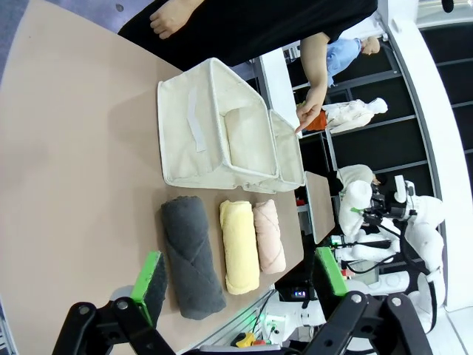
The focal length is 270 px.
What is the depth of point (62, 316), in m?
0.253
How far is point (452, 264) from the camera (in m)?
3.024
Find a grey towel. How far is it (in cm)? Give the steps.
Location: (192, 255)
Opposite edges: (168, 263), (211, 253)
Size in the image = √((211 − 168)² + (263 − 253)²) = 44 px
Physical size ≈ 7.5 cm
Depth = focal length × physical size / size in the image = 270 × 7.5 / 44 = 46.0 cm
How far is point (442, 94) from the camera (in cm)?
333.4
